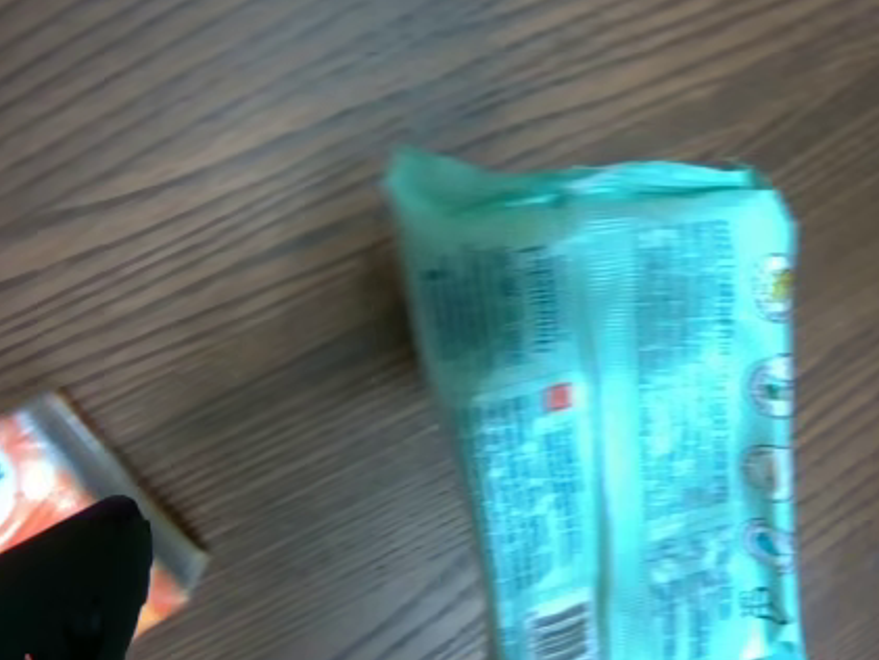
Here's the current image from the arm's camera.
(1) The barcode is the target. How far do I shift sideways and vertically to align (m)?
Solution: Right 0.011 m, down 0.048 m.
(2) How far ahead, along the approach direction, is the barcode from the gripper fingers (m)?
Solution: 0.022 m.
